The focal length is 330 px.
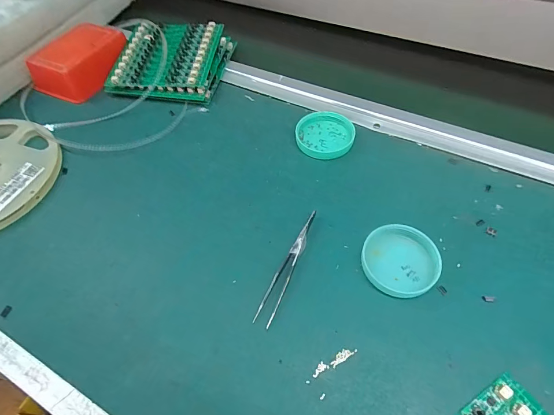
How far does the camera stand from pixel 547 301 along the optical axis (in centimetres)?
27.4

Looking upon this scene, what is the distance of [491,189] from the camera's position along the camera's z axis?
1.120 feet

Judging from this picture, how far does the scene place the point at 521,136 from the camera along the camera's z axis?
457 millimetres

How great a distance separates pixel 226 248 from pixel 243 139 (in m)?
0.152

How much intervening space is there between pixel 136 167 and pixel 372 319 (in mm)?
298

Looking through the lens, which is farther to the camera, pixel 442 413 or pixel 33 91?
pixel 33 91

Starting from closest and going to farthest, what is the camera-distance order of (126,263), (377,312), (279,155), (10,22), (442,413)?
(442,413) < (377,312) < (126,263) < (279,155) < (10,22)

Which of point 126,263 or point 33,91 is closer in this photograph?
point 126,263

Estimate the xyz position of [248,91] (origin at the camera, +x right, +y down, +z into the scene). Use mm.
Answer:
(-39, -158, 456)

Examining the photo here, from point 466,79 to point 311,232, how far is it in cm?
35.0

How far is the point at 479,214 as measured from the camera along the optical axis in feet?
1.068

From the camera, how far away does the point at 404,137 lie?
39.1 centimetres

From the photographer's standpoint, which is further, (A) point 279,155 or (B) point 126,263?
(A) point 279,155

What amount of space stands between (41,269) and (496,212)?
17.12 inches

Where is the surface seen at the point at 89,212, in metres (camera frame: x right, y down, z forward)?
(-0.195, 0.006, 0.347)

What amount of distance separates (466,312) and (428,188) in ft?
0.433

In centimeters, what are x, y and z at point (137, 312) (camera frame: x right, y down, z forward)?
(-11.8, 8.9, 28.2)

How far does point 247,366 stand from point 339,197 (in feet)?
0.597

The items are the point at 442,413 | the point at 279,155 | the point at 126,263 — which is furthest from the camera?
the point at 279,155

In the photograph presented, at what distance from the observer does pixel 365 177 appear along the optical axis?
1.180 ft

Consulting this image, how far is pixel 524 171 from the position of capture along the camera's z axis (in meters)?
0.353

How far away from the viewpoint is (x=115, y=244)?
12.79 inches

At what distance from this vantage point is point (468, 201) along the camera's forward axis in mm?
335
